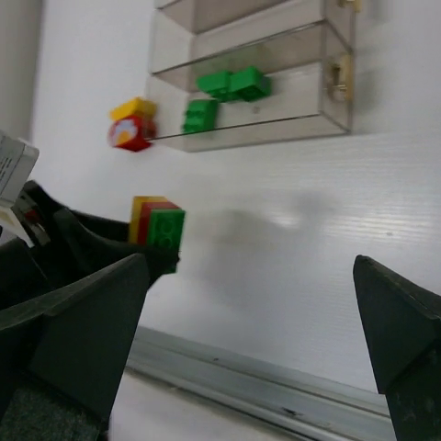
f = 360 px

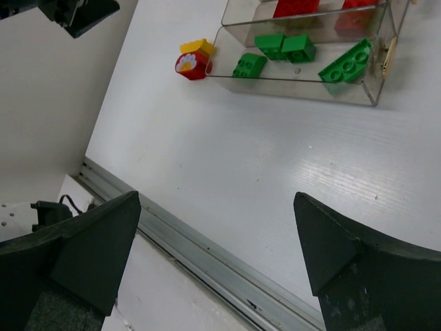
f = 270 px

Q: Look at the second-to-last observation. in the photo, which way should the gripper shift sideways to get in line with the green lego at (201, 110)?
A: left
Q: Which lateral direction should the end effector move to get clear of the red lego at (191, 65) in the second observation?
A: right
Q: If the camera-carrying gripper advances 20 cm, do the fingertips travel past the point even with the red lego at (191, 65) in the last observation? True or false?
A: false
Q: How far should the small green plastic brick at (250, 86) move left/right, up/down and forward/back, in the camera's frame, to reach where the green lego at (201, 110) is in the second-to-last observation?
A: 5.8 cm to the left, then 1.1 cm down, then 4.4 cm forward
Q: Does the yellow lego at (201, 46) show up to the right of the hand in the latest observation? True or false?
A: false
